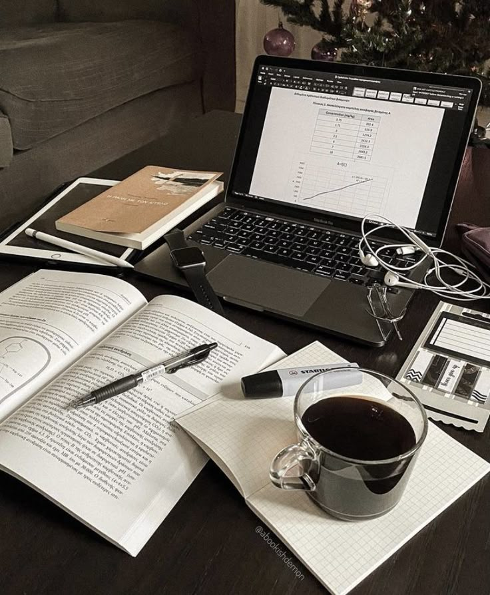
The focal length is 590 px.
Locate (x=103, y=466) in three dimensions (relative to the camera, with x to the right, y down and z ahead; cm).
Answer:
(-12, 14, 50)

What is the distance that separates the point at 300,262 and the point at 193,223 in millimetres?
191

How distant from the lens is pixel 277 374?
565 millimetres

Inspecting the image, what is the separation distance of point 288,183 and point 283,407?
1.40ft

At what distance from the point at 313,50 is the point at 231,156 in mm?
820

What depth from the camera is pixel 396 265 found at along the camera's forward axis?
0.78 m

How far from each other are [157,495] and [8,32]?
6.34 feet

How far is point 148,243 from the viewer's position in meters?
0.82

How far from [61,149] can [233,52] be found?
2.67 ft

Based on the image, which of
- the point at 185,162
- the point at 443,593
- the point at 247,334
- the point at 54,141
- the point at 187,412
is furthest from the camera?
the point at 54,141

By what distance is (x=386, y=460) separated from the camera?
42 centimetres

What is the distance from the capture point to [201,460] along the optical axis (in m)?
0.52

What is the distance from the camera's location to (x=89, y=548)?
46cm

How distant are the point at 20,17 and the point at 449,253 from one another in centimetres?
207

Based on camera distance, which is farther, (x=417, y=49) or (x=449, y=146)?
(x=417, y=49)

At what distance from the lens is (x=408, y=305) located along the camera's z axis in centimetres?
71

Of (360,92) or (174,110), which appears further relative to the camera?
(174,110)

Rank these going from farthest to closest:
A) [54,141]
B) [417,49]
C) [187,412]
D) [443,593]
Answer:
[54,141] → [417,49] → [187,412] → [443,593]

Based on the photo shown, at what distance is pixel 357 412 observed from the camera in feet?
1.56

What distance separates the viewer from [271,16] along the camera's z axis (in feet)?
8.45

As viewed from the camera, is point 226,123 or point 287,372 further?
point 226,123

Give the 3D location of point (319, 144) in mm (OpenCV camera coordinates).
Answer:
(109, -223, 861)

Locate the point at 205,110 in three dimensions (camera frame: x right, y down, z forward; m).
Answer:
(-0.16, -0.77, 2.43)
